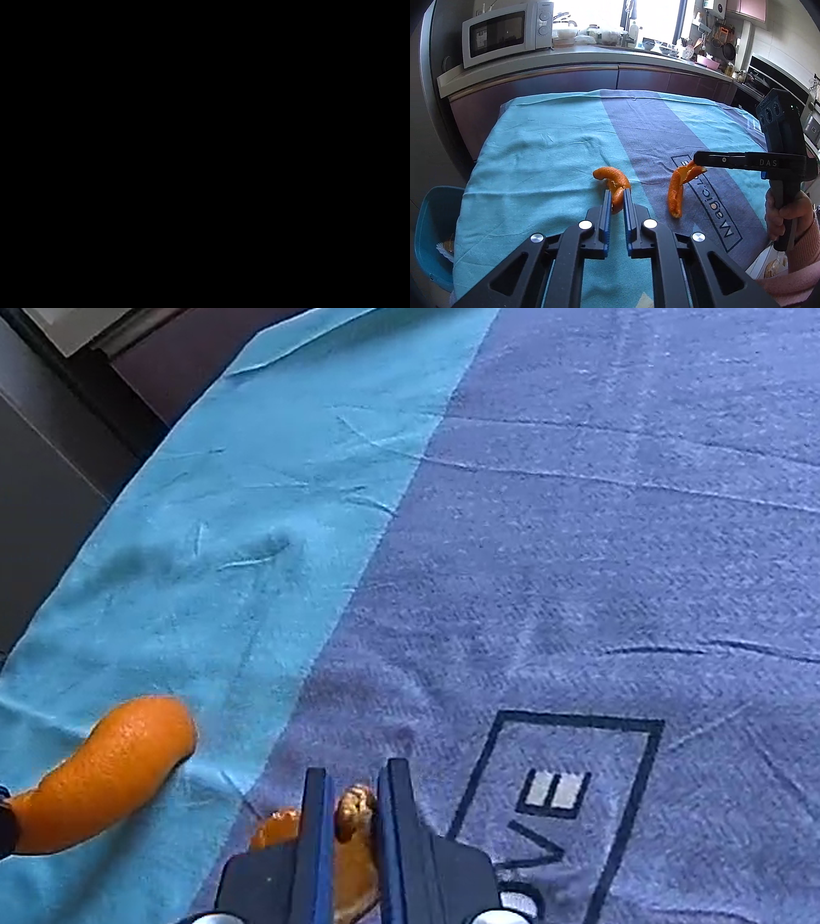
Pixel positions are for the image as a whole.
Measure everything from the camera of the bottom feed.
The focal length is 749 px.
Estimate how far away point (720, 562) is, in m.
0.152
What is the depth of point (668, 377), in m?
0.201
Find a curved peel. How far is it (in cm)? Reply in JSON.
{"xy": [107, 770], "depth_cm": 19.9}
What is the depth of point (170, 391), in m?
0.763
